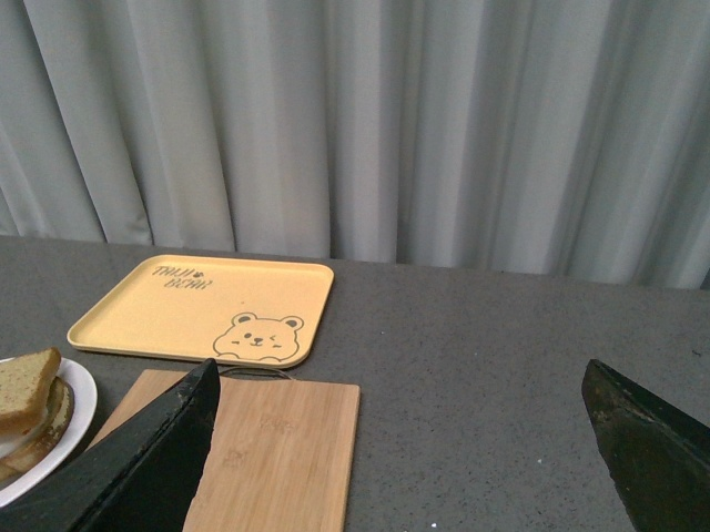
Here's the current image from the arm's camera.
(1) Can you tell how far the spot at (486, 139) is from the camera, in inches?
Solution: Close to 25.0 in.
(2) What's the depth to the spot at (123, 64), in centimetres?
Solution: Depth: 62.3 cm.
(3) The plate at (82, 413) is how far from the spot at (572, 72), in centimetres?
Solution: 67.2 cm
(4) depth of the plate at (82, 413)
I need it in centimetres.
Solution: The depth is 42.0 cm.
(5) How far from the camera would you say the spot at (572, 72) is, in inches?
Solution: The camera is 21.6 in from the spot at (572, 72).
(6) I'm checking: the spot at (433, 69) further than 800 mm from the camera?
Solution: No
